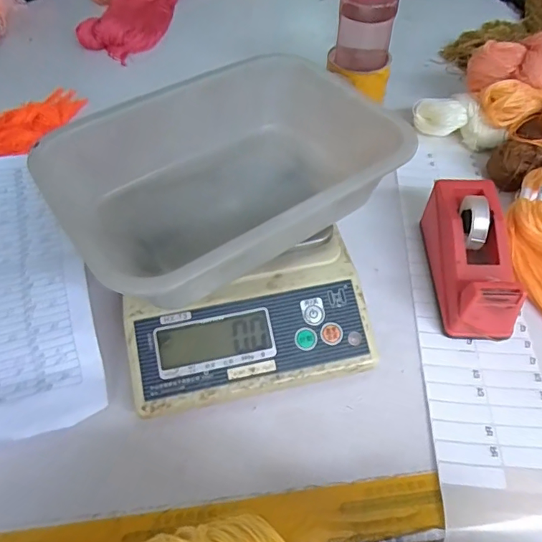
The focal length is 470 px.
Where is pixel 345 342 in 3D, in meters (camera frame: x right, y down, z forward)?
(0.062, 0.060, 0.393)

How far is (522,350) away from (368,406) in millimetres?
153

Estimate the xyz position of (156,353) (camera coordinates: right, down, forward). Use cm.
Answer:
(-9.3, 6.6, 37.9)

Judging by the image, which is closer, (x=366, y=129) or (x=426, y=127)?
(x=366, y=129)

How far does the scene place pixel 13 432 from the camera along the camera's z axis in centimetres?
37.0

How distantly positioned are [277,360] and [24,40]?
2.360 feet

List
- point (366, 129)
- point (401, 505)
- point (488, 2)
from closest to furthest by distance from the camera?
point (401, 505)
point (366, 129)
point (488, 2)

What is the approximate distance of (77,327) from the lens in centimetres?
41.1

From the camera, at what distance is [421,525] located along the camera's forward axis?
13.33 inches

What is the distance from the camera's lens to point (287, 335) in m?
0.391

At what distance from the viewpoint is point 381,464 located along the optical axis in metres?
0.368

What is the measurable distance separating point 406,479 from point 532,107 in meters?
0.454

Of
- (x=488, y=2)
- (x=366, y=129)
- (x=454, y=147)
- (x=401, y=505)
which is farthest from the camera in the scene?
(x=488, y=2)

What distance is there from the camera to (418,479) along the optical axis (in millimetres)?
357

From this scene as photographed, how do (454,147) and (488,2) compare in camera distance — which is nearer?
(454,147)

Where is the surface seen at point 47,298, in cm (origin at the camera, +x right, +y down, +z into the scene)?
(-20.0, 2.5, 42.0)

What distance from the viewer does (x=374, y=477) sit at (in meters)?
0.361

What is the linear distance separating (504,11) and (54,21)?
2.586 feet

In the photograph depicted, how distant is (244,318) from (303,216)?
105 mm

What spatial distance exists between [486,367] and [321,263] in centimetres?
17.4

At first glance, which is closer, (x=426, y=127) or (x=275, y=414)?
(x=275, y=414)

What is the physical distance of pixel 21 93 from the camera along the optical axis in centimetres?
75.2

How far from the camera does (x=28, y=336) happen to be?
40.6 cm
